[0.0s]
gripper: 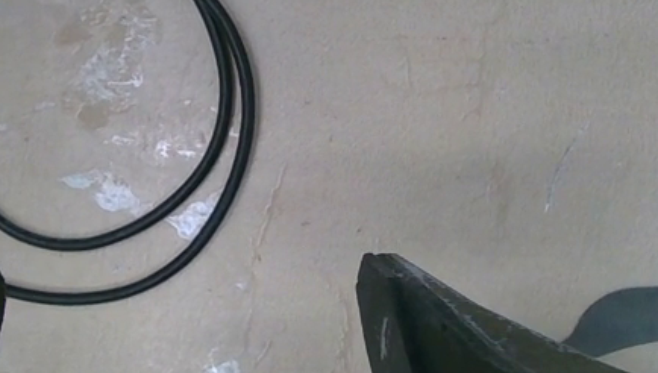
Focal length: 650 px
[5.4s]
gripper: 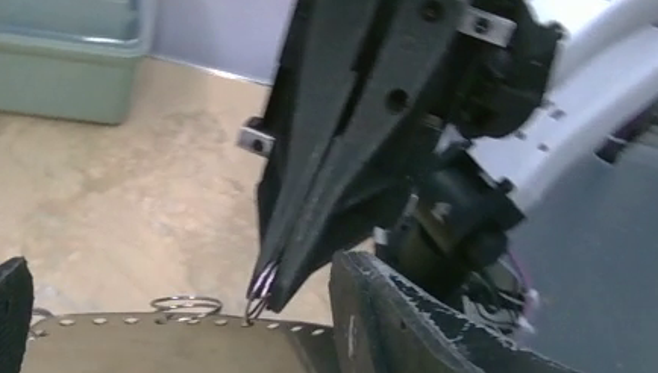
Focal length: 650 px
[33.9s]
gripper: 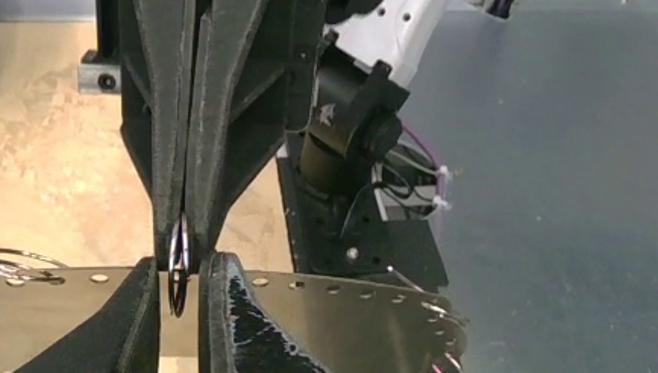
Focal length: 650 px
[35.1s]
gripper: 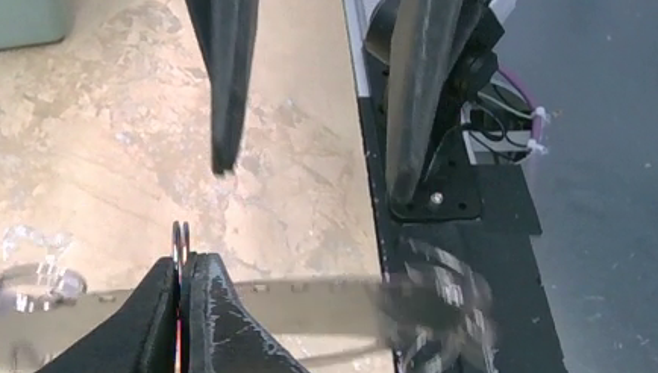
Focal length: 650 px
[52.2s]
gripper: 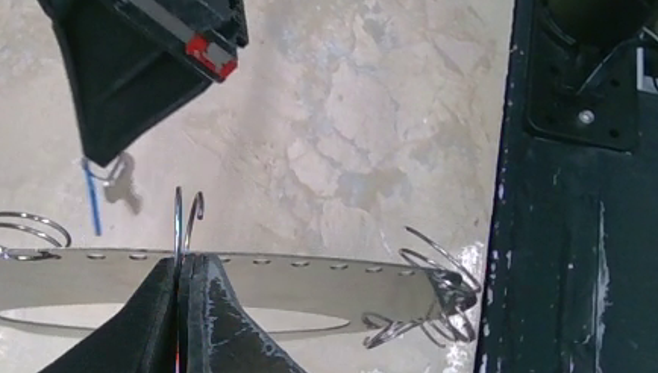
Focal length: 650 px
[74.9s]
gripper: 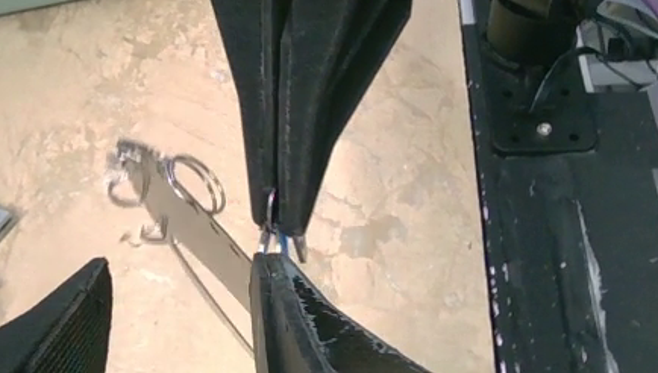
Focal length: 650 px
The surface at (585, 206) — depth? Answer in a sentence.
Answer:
It's roughly 0.476 metres from the lens.
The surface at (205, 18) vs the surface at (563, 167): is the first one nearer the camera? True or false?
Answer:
false
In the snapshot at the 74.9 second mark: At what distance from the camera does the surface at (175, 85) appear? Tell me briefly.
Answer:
0.559 metres.
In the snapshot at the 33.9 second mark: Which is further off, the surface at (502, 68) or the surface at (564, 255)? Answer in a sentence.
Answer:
I'd go with the surface at (502, 68).
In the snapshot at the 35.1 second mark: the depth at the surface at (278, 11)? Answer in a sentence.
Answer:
The camera is 0.651 metres from the surface at (278, 11).
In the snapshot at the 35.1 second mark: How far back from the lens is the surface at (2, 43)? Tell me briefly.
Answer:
Estimated at 0.570 metres.
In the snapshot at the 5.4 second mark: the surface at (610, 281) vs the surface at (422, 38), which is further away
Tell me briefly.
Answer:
The surface at (610, 281), by depth.
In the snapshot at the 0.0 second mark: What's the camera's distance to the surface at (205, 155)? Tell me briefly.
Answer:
Depth: 0.266 metres.
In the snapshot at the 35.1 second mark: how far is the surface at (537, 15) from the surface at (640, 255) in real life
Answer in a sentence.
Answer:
I get 0.263 metres.
